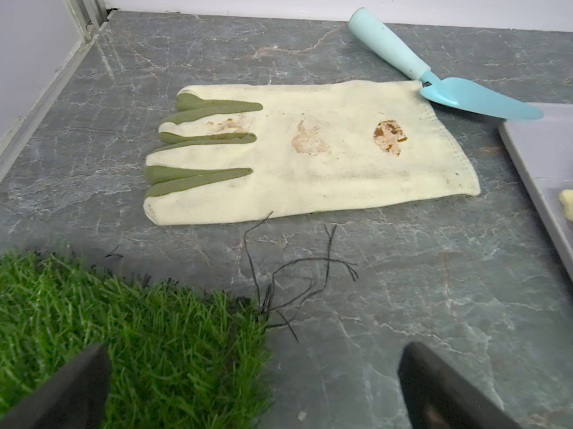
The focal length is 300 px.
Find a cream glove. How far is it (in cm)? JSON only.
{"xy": [303, 147], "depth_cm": 24.9}
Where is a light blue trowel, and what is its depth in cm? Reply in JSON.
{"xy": [464, 92], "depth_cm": 28.7}
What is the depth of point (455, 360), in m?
0.171
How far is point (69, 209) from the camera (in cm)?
22.7
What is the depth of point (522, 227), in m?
0.215
